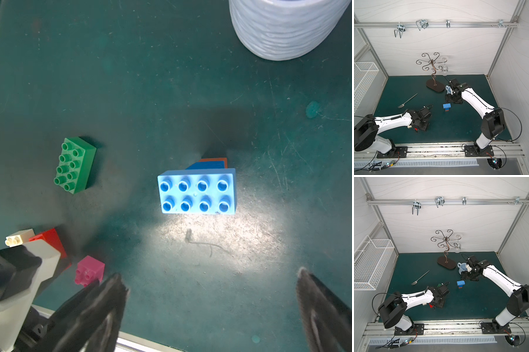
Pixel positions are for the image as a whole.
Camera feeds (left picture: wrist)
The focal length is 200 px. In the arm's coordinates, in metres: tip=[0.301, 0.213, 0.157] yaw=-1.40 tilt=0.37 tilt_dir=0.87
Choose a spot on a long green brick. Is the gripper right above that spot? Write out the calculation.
Long green brick: at (75, 164)
Going straight down, the gripper lands at: (236, 195)
Offset right in the picture ~ -0.210 m
Offset up in the picture ~ 0.029 m
Picture right, in the arm's axes = (cos(yaw), sin(yaw)) = (cos(-1.40), sin(-1.40)) = (0.170, -0.985)
Picture up, in the arm's axes = (-sin(yaw), cos(yaw)) = (0.985, 0.170)
Move = offset right * picture right + offset up * picture up = -0.210 * (0.170, -0.985) + 0.029 * (0.985, 0.170) = (-0.007, 0.212) m
Target = tip + move = (0.301, 0.213) + (-0.007, 0.212) = (0.294, 0.425) m
Length of the move = sqrt((-0.007)**2 + 0.212**2) = 0.212 m
Lined up (within 0.02 m)? 0.212 >= 0.02, so no
